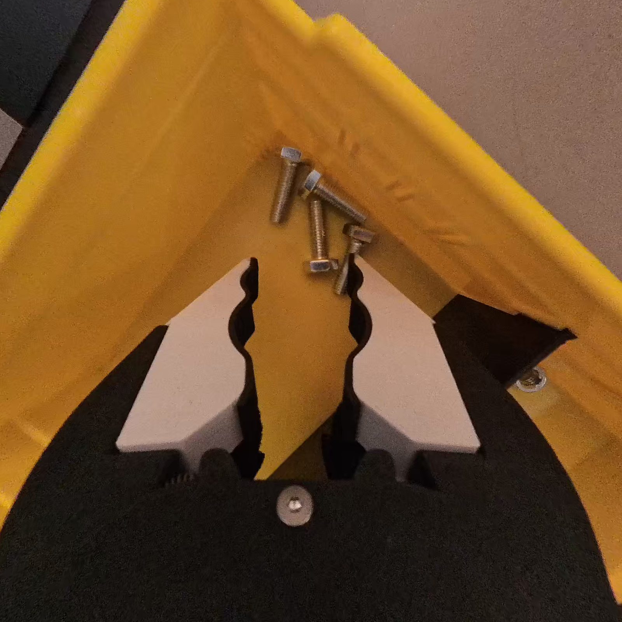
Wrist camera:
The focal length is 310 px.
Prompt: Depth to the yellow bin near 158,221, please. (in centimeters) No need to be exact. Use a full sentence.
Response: From the lens, the yellow bin near 158,221 is about 13 centimeters away.

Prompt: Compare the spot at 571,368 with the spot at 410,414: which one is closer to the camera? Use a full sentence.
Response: Of the spot at 571,368 and the spot at 410,414, the lower depth value goes to the spot at 410,414.

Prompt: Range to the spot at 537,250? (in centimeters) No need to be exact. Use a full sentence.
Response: In this image, the depth of the spot at 537,250 is roughly 8 centimeters.

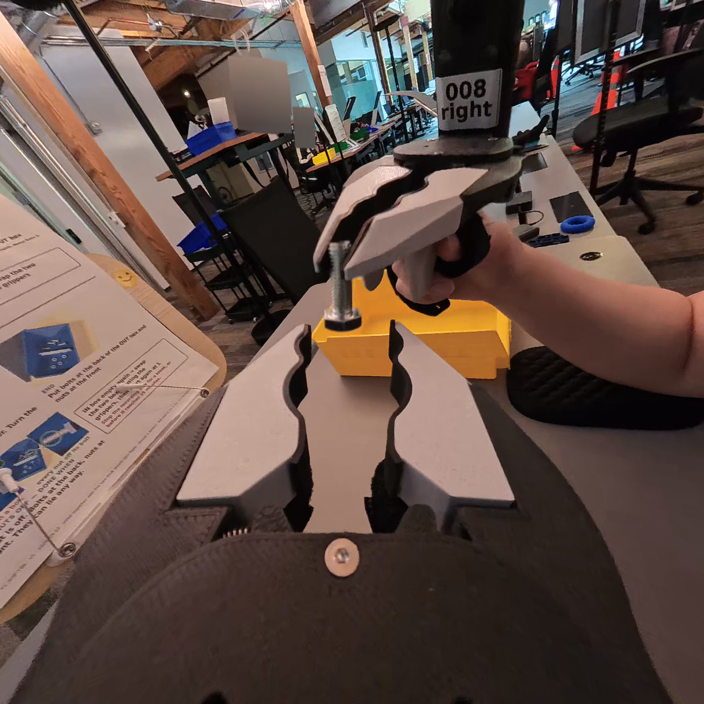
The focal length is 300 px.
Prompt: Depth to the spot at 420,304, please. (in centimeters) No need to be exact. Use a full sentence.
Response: From the lens, the spot at 420,304 is about 23 centimeters away.

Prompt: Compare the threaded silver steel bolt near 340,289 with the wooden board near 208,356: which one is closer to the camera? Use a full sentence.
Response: Of the threaded silver steel bolt near 340,289 and the wooden board near 208,356, the lower depth value goes to the threaded silver steel bolt.

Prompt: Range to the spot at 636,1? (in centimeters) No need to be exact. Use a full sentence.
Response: In this image, the depth of the spot at 636,1 is roughly 111 centimeters.

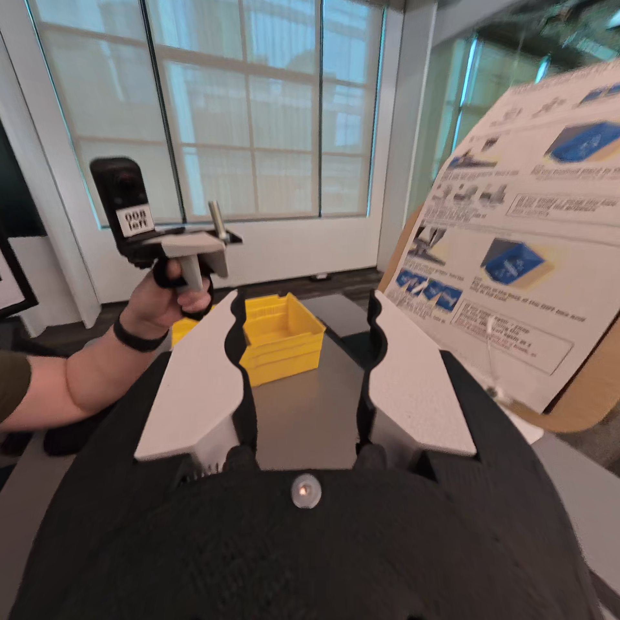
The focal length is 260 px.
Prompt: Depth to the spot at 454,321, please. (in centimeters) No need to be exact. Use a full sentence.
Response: From the lens, the spot at 454,321 is about 37 centimeters away.

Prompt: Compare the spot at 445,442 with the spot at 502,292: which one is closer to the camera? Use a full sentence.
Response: Of the spot at 445,442 and the spot at 502,292, the lower depth value goes to the spot at 445,442.

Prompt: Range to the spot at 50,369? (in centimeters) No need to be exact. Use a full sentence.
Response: In this image, the depth of the spot at 50,369 is roughly 39 centimeters.

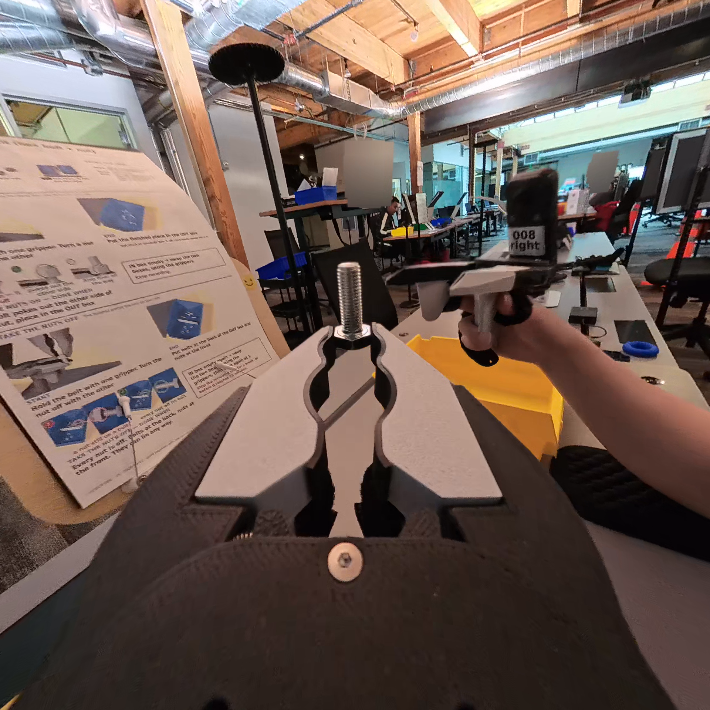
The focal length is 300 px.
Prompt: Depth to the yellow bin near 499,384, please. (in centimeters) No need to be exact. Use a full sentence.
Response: From the lens, the yellow bin near 499,384 is about 62 centimeters away.

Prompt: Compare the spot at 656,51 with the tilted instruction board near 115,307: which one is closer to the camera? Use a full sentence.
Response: Of the spot at 656,51 and the tilted instruction board near 115,307, the lower depth value goes to the tilted instruction board near 115,307.

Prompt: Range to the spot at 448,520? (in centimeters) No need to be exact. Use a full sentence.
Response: In this image, the depth of the spot at 448,520 is roughly 6 centimeters.

